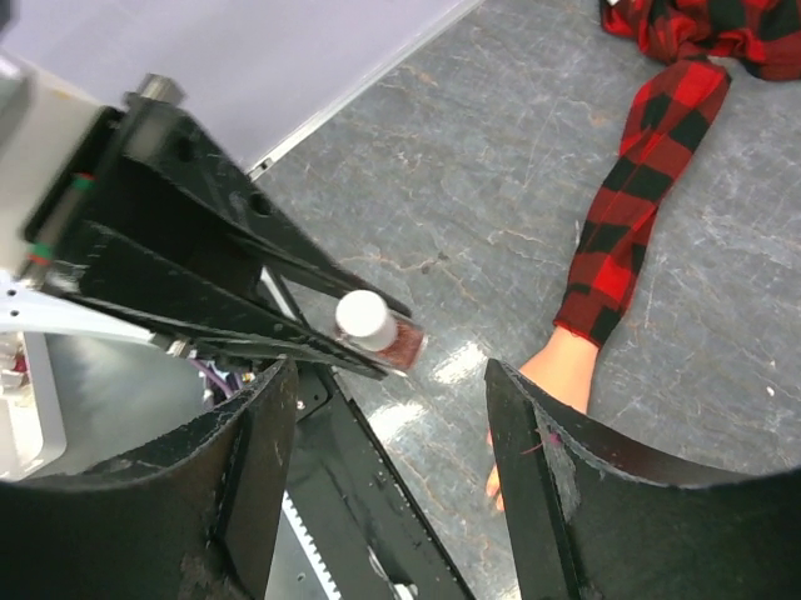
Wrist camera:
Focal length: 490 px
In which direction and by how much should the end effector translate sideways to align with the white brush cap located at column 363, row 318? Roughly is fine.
9 mm left
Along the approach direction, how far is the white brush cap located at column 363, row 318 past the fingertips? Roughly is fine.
18 mm
